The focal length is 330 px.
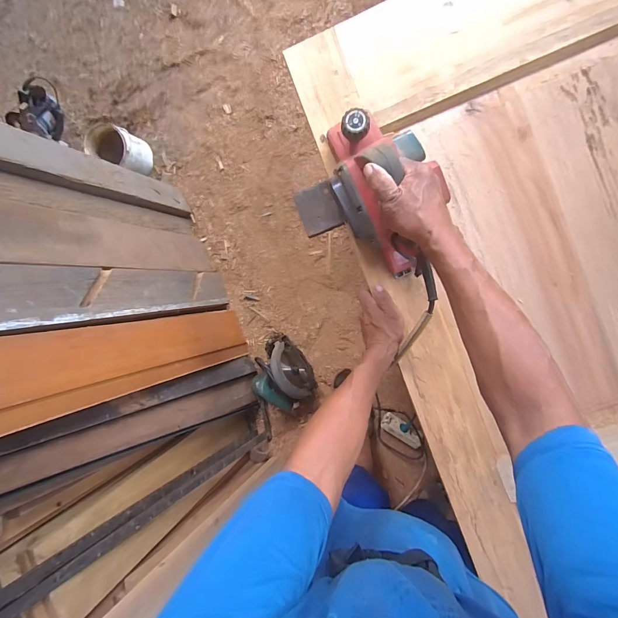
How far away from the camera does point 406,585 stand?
34.7cm

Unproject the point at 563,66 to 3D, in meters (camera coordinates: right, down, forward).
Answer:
(0.409, -0.389, 0.537)

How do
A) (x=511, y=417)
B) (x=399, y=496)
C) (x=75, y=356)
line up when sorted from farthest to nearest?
(x=399, y=496), (x=75, y=356), (x=511, y=417)

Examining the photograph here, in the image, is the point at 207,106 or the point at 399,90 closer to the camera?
the point at 399,90

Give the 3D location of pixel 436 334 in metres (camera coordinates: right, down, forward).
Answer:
(0.222, 0.044, 0.581)

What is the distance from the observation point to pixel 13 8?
1.56m

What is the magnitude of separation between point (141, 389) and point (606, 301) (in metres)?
1.02

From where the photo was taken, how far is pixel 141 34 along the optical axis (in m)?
1.40

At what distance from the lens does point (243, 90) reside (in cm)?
134.9

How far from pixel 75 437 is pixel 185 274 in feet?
1.80

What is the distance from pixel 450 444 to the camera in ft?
1.94

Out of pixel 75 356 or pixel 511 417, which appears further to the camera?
pixel 75 356

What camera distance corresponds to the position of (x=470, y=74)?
545 mm

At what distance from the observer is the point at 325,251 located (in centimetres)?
131.7

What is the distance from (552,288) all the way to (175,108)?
1501 millimetres

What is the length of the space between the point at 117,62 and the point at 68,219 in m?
1.05

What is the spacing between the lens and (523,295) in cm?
56.0

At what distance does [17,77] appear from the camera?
1586mm

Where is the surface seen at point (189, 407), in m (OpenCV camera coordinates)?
(-0.373, 0.307, 1.045)

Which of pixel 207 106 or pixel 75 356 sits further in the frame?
pixel 207 106

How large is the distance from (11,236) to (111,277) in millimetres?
217

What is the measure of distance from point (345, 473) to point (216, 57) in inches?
63.56

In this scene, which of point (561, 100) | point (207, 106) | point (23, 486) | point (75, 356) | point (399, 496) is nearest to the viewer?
point (561, 100)
